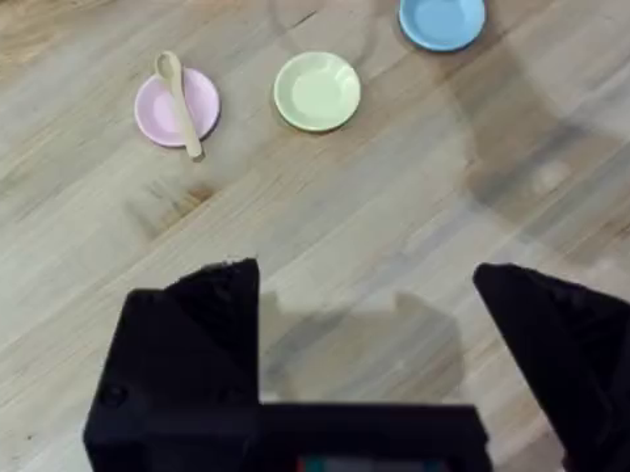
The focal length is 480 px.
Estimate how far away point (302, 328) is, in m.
0.406
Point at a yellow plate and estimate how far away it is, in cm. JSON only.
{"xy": [318, 91], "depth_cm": 44.7}
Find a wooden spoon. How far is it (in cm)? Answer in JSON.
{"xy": [177, 101], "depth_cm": 44.9}
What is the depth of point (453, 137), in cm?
43.4
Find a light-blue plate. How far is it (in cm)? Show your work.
Location: (441, 21)
Edges: (400, 26), (483, 26)
Size in the image = 483 − 400 = 83 px
Real size ≈ 7.6 cm
Distance from the camera = focal length × real size ÷ size in the image = 480 × 7.6 ÷ 83 = 44.0 cm
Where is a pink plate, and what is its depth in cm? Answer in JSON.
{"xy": [156, 117], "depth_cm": 44.9}
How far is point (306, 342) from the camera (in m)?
0.403
